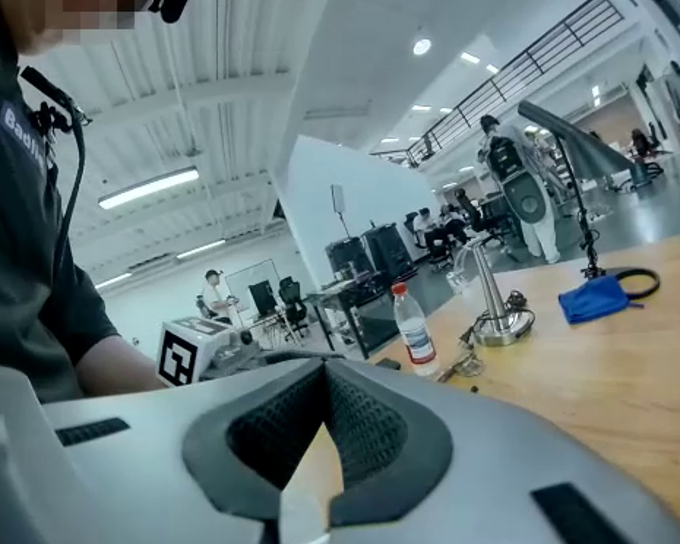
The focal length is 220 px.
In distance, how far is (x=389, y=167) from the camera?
4066mm

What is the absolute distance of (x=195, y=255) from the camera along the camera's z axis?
405.0 cm

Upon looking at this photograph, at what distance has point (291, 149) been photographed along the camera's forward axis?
265.5 centimetres

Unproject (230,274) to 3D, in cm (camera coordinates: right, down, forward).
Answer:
(-224.2, 6.3, 423.0)

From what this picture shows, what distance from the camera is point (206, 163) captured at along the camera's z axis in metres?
2.41

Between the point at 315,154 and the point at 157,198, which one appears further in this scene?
the point at 315,154

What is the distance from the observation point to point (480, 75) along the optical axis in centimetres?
335.6

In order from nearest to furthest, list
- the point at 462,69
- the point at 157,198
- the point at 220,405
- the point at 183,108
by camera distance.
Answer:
the point at 220,405 → the point at 183,108 → the point at 157,198 → the point at 462,69

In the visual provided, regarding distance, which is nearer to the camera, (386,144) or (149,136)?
(149,136)

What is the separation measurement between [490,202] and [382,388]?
13.089 ft

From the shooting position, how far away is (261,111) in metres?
1.99

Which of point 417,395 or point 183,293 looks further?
point 183,293

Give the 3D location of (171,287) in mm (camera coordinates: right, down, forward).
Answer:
(-3418, 356, 3838)

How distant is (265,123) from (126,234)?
10.340 ft

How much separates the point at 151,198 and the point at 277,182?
1926 mm

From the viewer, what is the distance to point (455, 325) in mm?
653

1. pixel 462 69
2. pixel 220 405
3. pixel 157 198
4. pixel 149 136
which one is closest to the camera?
pixel 220 405

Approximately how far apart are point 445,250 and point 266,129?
3.10 m

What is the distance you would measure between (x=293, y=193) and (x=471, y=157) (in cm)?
408.6

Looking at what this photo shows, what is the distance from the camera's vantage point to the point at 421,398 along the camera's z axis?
0.235 feet

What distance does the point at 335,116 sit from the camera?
3.08 meters

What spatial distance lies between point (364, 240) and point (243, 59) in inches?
115.46

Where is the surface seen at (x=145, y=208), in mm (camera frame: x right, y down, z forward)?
(-2979, -940, 2617)
